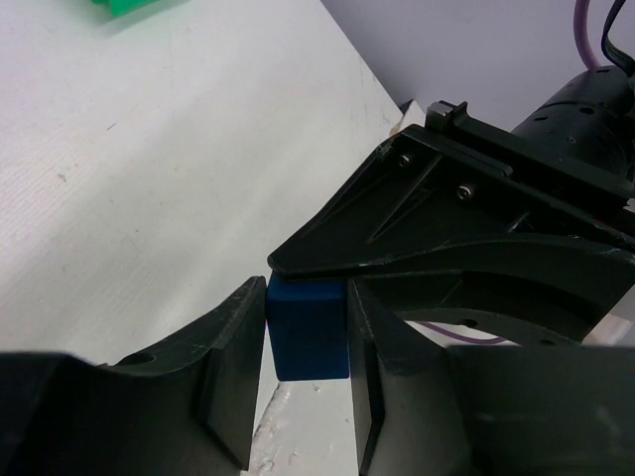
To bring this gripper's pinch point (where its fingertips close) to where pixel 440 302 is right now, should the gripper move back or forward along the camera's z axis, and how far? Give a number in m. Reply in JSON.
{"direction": "forward", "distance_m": 0.020}

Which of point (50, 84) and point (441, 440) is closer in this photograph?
point (441, 440)

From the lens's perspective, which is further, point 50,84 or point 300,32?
point 300,32

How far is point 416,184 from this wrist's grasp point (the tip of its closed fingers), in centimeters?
6.6

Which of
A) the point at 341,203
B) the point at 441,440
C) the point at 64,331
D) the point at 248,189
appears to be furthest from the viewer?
the point at 248,189

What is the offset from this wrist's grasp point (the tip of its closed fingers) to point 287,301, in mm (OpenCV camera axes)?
(-5, -3, -11)

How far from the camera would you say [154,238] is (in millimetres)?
338

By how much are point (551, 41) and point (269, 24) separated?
1.312 feet

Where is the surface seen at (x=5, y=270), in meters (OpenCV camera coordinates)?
(-0.220, 0.020, 0.264)

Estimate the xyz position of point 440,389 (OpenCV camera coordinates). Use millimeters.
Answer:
(11, 14, 36)

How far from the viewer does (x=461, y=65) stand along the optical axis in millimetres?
611

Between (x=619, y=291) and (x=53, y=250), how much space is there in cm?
34.0

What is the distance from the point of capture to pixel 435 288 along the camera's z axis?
0.539 feet

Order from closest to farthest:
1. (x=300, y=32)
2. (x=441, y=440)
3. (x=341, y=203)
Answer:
(x=441, y=440) < (x=341, y=203) < (x=300, y=32)

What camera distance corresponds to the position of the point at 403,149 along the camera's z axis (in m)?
0.169

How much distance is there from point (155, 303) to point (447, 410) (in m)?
0.333

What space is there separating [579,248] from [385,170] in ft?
0.264

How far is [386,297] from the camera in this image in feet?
0.523

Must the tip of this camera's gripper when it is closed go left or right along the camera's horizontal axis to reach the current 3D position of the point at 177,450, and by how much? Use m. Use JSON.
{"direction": "left", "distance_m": 0.018}

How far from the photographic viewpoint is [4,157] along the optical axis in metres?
0.278

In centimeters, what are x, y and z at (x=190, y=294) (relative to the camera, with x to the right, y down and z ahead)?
(-12.0, 4.8, 34.9)

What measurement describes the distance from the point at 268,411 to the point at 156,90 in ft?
1.076

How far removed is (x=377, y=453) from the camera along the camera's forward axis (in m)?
0.072

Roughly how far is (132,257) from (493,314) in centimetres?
28.2

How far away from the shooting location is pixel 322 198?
49.2 centimetres

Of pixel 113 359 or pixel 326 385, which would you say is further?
pixel 326 385

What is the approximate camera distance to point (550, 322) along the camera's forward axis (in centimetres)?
15.6
